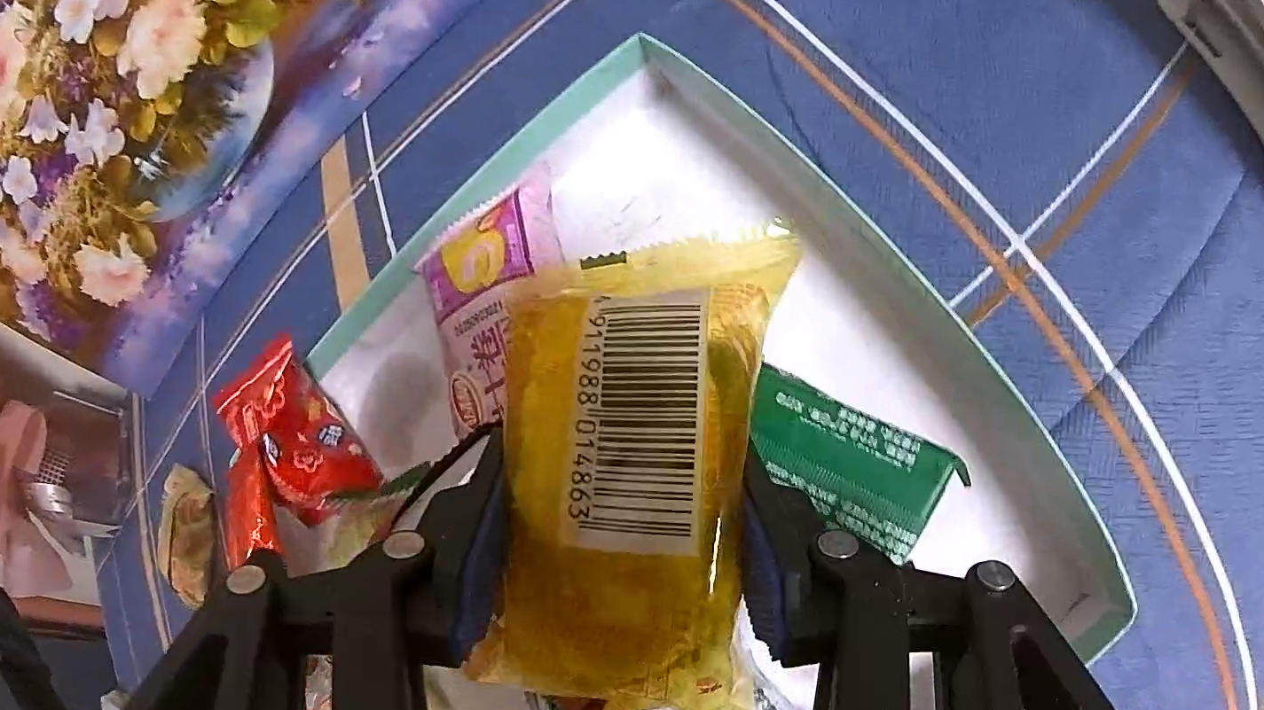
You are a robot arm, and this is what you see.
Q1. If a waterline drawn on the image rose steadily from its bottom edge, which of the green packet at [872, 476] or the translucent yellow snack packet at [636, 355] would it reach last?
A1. the translucent yellow snack packet

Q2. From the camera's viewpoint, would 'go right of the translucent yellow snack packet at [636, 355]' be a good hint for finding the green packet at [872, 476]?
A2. yes

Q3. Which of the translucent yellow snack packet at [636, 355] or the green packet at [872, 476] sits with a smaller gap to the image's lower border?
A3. the green packet

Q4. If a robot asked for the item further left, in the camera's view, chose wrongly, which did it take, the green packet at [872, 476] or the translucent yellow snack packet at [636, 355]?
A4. the green packet

